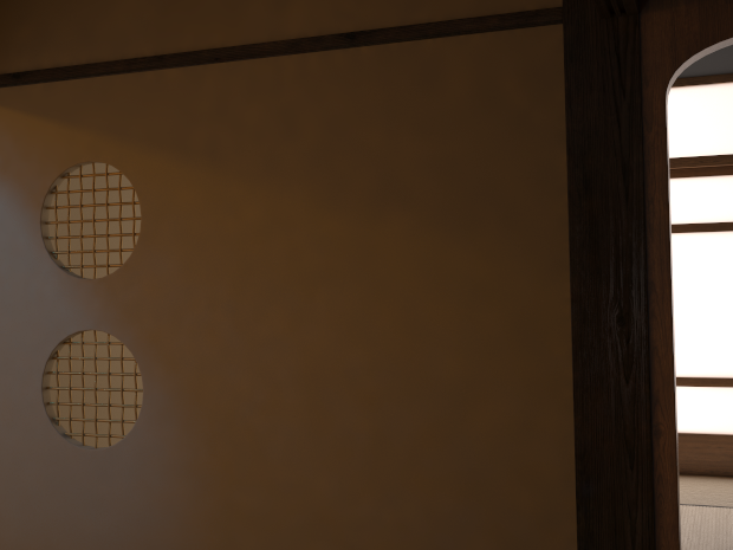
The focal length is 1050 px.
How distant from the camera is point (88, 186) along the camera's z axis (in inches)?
183

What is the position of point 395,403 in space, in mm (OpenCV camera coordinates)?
(88, 400, 3284)

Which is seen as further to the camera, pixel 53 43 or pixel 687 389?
pixel 687 389

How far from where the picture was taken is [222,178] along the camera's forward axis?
3.48 metres

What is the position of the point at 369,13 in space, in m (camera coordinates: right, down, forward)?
(0.01, -0.83, 3.32)

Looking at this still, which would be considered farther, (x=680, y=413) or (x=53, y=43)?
(x=680, y=413)

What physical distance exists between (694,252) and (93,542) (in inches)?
342

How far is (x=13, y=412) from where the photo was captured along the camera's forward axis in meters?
3.74

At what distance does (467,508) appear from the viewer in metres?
3.21

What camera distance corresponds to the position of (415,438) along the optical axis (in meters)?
3.26

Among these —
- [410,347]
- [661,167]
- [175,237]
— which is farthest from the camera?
[175,237]

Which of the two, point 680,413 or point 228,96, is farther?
point 680,413

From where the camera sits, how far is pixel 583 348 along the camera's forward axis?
3.10 m

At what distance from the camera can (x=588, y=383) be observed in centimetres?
309

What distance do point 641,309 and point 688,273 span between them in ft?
27.6

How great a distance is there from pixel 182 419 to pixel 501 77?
5.01 ft

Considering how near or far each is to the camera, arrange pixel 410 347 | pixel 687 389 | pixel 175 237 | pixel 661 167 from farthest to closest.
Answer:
pixel 687 389 → pixel 175 237 → pixel 410 347 → pixel 661 167

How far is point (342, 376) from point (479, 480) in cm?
53

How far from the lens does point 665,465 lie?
3.03 m

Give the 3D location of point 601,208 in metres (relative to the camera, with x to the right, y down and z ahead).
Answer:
(0.67, -0.19, 3.09)

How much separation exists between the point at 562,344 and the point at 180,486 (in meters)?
1.36

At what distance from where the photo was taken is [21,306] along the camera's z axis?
12.2 ft

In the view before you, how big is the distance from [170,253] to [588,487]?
1534 mm
